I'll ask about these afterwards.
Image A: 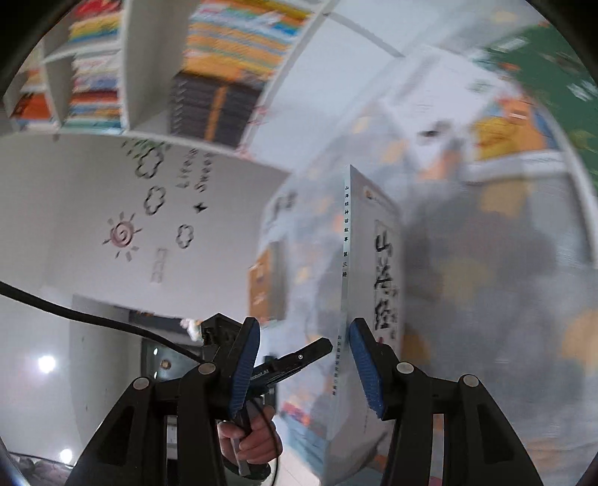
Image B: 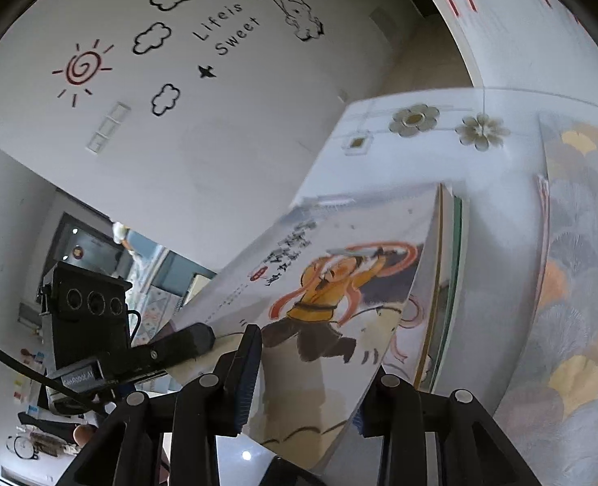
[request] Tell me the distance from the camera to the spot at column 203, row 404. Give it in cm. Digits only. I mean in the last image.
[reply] 6.0
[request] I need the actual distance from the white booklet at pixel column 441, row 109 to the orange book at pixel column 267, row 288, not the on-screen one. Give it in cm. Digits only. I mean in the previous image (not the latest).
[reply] 52.9
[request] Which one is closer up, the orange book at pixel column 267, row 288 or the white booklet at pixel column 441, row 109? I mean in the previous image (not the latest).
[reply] white booklet
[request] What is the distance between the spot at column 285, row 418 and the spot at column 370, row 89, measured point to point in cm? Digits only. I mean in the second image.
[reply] 222.0
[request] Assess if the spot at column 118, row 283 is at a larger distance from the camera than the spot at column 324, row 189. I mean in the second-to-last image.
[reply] yes
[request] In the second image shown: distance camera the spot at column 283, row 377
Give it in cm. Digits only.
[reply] 10.1
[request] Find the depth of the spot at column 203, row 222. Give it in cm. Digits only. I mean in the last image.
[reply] 115.0
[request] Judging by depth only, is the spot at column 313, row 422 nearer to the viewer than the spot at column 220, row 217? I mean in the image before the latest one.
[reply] yes
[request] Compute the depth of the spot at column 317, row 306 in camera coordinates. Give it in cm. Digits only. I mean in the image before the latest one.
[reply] 40.3
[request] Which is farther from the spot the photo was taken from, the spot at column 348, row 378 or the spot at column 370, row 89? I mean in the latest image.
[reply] spot at column 370, row 89
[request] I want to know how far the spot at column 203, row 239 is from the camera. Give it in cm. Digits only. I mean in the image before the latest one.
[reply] 161.2
